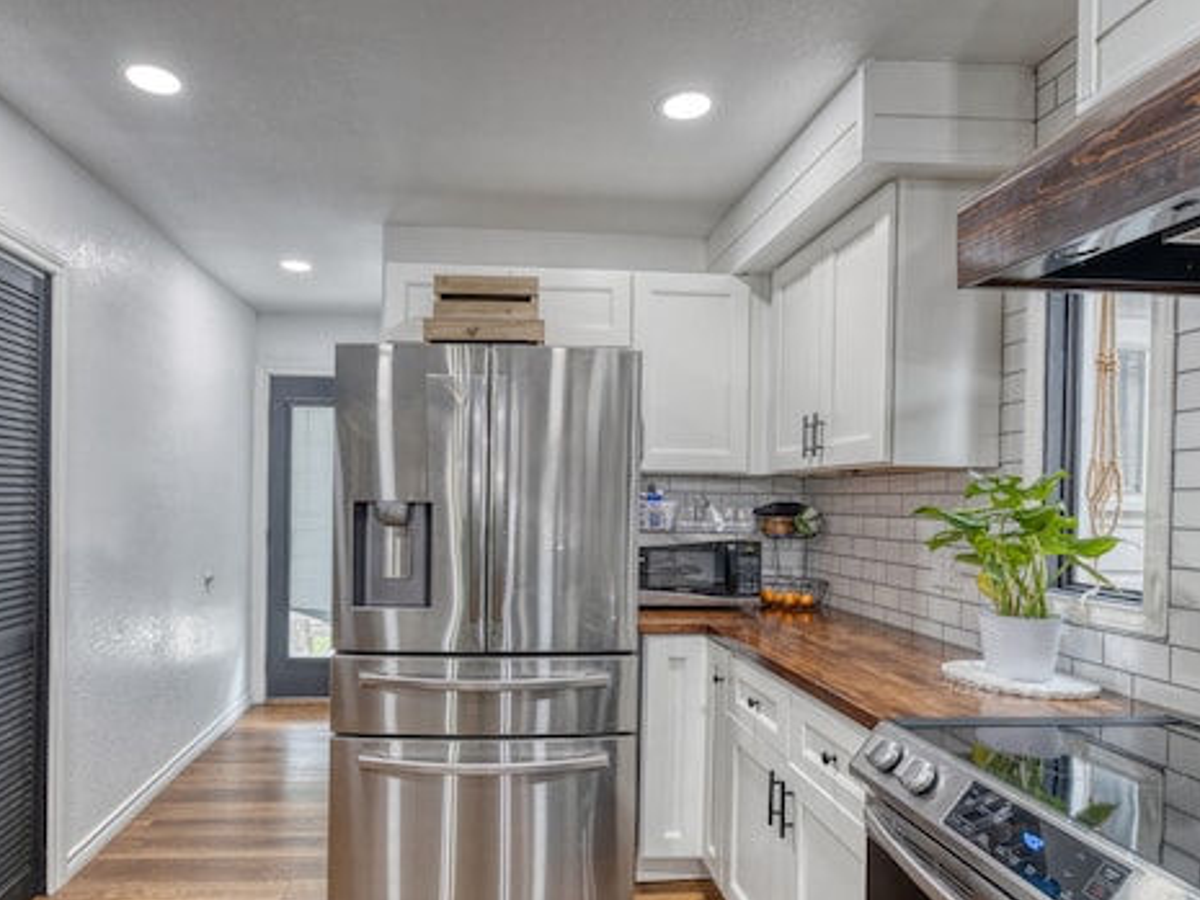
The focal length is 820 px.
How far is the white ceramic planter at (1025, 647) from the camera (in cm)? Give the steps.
Opposite edges: (980, 645), (1059, 645)
True size: about 16.4 cm
Size in pixels = 1059 - 980 = 79 px
Depth = focal length * true size / size in pixels = 820 * 16.4 / 79 = 170.2 cm
